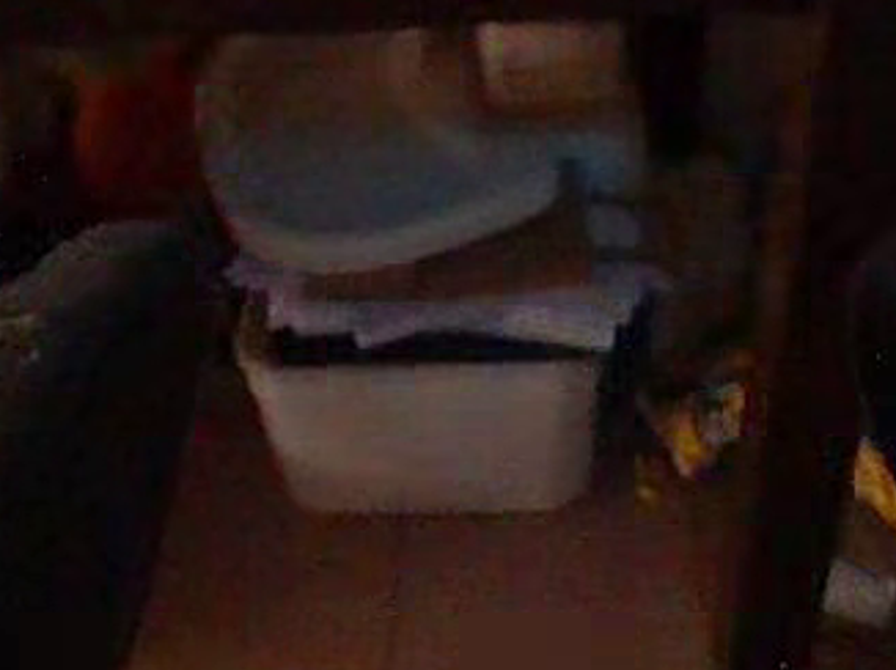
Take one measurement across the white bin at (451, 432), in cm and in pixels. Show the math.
Real size ≈ 30.1 cm
Edges: (260, 404), (592, 454)
Size in pixels = √((592 - 260)² + (454 - 404)²) = 336 px
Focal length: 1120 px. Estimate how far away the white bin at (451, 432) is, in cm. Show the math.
Distance = focal length · real size / size in pixels = 1120 · 30.1 / 336 = 100.3 cm
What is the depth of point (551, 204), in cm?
100.1
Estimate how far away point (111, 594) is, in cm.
7.4
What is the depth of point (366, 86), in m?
1.084
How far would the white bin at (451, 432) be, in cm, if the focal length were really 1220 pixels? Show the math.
Distance = focal length · real size / size in pixels = 1220 · 30.1 / 336 = 109.3 cm
